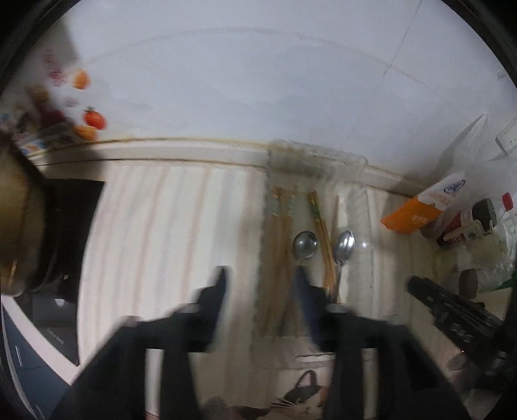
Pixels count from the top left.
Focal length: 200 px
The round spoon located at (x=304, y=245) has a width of 0.040 m.
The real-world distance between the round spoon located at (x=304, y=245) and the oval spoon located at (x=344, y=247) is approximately 0.064 m.
